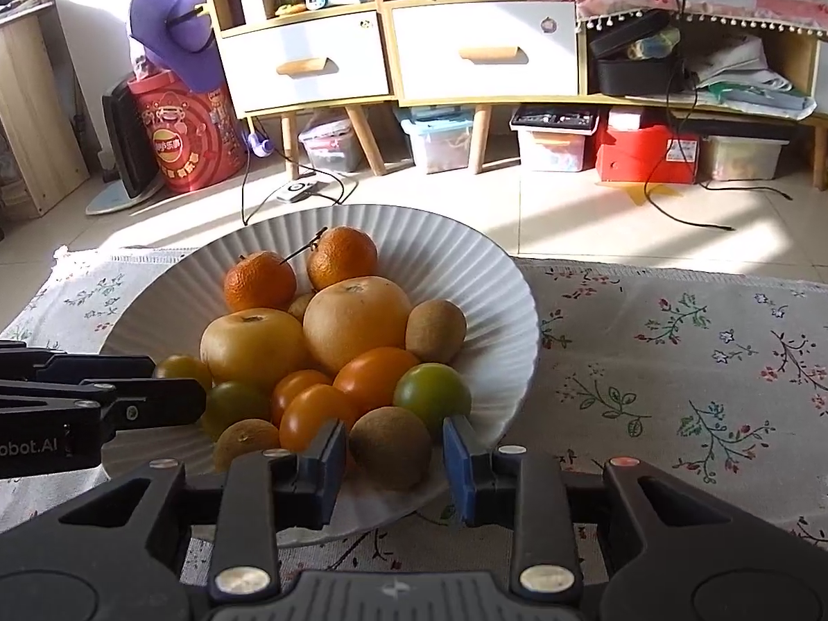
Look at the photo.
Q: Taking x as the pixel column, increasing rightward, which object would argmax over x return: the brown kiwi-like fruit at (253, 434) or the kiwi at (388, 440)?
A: the kiwi
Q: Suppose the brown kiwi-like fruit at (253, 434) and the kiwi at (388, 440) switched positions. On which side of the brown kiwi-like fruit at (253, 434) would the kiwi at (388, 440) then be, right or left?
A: left
